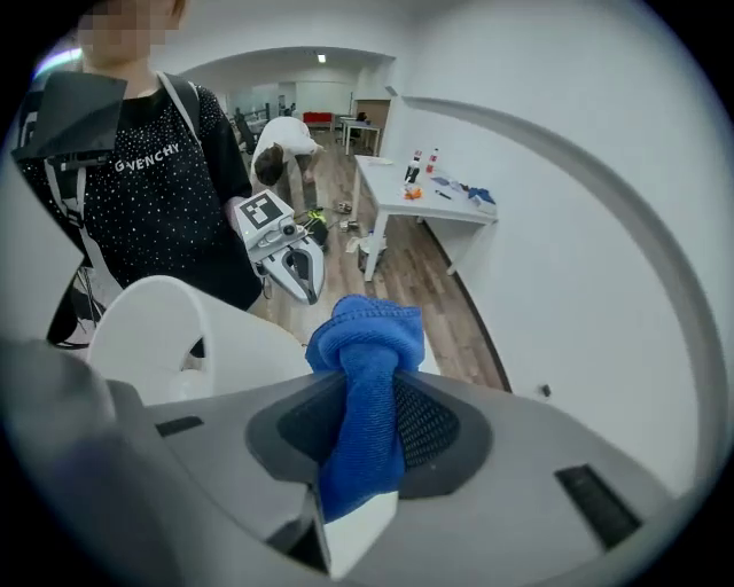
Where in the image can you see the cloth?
(366, 331)

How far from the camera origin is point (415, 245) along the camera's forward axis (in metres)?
1.983

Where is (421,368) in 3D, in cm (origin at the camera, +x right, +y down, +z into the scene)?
(13.9, 21.8, 42.8)

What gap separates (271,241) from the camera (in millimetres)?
250

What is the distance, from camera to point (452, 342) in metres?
1.328

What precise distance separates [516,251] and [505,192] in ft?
1.598

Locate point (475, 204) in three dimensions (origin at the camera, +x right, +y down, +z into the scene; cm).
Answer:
(86.3, -67.3, 120.6)

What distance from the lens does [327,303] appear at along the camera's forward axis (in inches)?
54.79

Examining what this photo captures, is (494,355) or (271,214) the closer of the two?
(271,214)

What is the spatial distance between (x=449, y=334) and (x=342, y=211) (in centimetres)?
193.1

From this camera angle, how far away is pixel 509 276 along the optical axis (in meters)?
1.127

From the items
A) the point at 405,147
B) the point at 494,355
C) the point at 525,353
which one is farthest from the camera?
the point at 405,147

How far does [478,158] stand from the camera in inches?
47.95

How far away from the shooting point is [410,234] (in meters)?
2.111

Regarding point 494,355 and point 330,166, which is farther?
point 330,166

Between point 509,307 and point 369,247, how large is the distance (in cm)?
123.4

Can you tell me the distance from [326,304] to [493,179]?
1766 millimetres

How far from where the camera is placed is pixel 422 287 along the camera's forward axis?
64.26 inches
